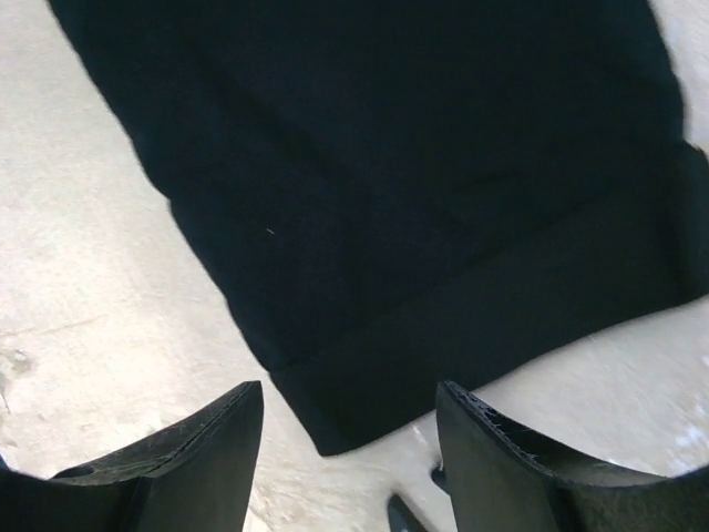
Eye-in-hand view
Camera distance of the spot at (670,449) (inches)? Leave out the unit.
6.7
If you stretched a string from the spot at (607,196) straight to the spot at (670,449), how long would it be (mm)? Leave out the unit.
95
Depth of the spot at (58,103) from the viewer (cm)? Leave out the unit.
21.0
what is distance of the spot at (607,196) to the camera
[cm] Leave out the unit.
15.8
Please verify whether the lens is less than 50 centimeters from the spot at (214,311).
yes
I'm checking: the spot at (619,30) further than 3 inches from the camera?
yes
